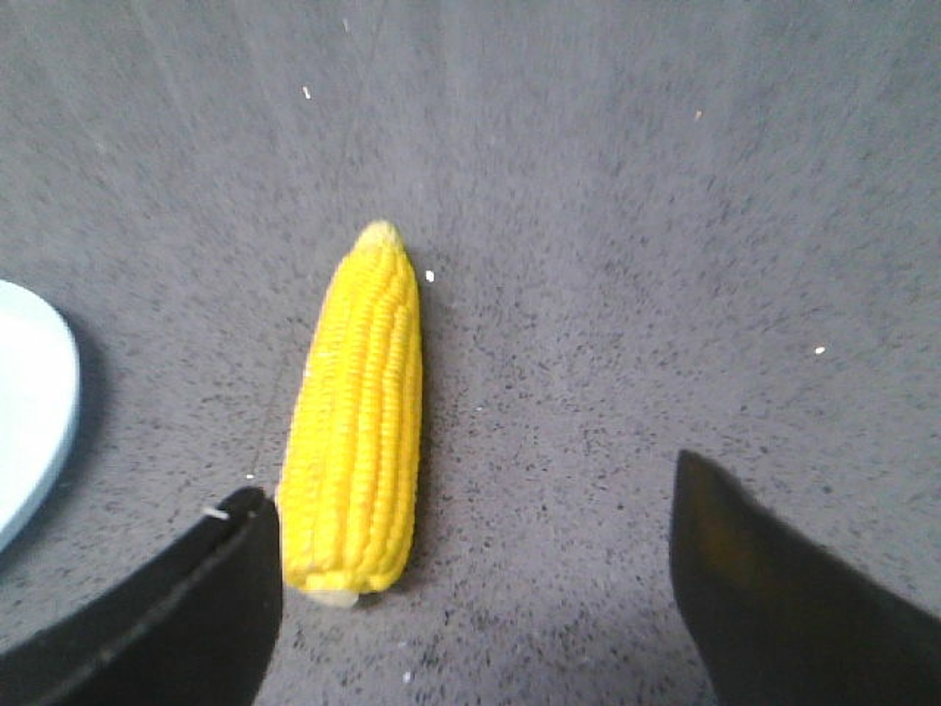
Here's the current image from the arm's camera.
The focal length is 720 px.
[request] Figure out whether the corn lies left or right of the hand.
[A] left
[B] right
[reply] A
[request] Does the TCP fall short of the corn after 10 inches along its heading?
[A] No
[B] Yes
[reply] A
